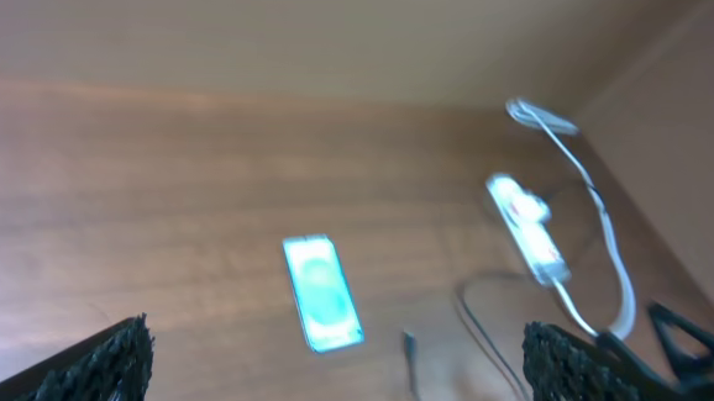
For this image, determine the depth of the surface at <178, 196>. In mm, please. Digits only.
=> 526
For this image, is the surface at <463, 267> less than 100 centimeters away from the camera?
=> Yes
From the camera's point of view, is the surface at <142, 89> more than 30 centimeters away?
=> Yes
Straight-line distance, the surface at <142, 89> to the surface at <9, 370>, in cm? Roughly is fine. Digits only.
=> 41
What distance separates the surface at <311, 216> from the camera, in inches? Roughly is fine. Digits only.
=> 23
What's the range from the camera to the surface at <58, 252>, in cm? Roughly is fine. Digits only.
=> 43
